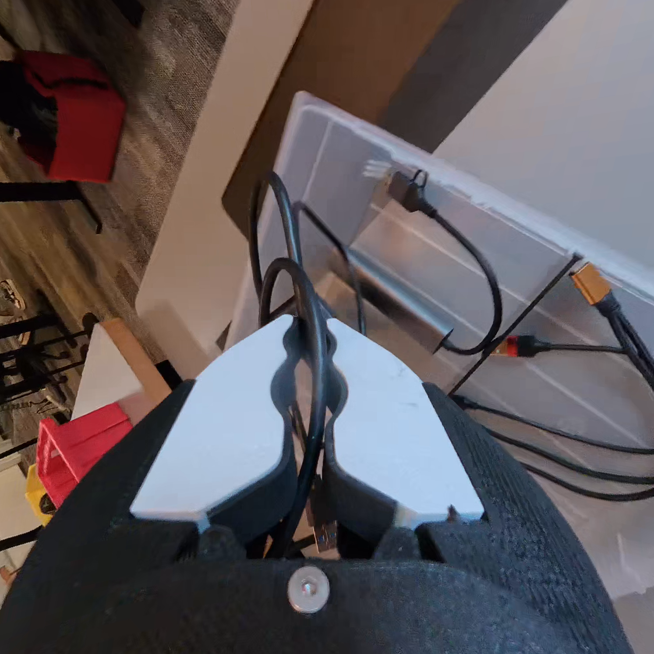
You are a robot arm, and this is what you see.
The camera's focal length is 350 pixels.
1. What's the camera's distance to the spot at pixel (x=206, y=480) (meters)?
Roughly 0.066 m.
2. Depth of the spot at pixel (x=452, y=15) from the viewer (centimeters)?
Roughly 22.0 cm.
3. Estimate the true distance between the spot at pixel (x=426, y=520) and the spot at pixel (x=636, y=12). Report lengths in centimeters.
Roughly 25.0 cm.
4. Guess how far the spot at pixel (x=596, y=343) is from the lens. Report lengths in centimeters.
Roughly 22.3 cm.
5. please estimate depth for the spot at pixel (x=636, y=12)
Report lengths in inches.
Roughly 7.2 in.
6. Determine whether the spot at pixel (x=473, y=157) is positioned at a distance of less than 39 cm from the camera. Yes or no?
Yes.
